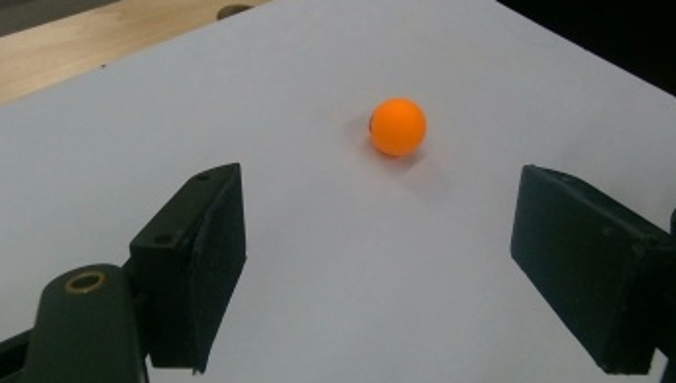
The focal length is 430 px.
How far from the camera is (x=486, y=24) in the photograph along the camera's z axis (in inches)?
17.77

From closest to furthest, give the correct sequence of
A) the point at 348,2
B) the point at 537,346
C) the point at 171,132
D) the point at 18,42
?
the point at 537,346 → the point at 171,132 → the point at 18,42 → the point at 348,2

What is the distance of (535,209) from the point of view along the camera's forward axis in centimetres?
9.7

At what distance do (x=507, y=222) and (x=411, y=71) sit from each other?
16.2cm

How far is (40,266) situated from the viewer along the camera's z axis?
223 millimetres

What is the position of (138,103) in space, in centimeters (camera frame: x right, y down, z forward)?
(-14.3, -6.3, 30.3)

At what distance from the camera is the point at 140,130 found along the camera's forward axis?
0.947 feet

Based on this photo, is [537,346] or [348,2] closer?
[537,346]

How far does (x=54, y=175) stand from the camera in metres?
0.257

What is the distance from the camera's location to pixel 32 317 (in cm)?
20.8

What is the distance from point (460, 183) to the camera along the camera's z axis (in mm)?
309

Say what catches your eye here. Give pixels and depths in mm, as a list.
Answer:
- ball (397, 126): 288 mm

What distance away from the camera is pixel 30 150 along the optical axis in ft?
0.870

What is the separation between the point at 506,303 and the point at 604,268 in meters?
0.196

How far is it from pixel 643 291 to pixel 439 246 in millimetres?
203

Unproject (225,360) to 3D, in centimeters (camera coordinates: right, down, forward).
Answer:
(-5.6, 8.3, 21.0)

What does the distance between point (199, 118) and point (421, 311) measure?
199 millimetres

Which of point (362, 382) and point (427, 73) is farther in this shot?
point (427, 73)
